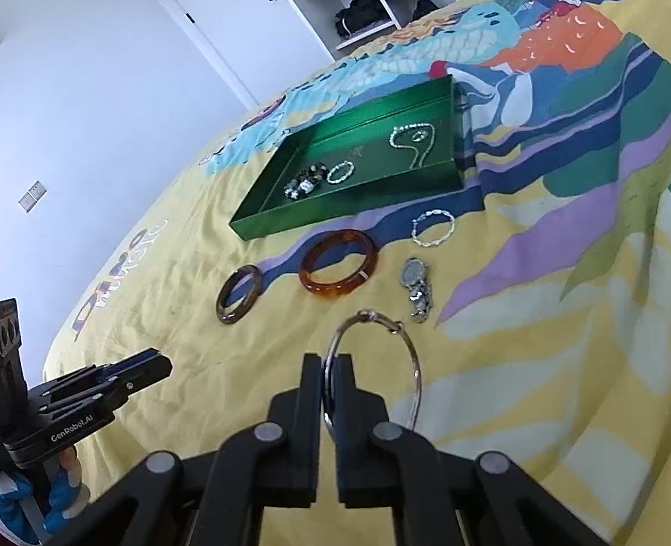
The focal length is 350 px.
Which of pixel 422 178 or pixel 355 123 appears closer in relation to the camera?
pixel 422 178

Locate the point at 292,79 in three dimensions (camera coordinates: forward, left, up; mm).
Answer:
(2281, 311, 1431)

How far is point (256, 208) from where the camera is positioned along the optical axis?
0.492m

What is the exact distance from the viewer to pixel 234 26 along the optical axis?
200.7 centimetres

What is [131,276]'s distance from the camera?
68.4 cm

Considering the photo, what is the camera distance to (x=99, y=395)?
0.579ft

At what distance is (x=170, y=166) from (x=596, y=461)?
7.895 feet

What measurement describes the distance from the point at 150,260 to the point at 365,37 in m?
1.574

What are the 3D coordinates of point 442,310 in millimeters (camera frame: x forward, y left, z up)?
(228, -73, -25)

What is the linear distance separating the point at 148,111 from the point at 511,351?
244.9 cm

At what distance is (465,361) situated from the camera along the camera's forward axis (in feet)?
0.624

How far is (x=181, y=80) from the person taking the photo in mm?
2096

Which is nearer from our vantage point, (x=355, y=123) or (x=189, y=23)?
(x=355, y=123)

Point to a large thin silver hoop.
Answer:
(372, 365)

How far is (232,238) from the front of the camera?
0.502 metres

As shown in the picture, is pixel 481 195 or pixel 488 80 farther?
pixel 488 80

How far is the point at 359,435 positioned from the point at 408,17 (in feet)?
6.285

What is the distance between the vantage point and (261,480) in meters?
0.066
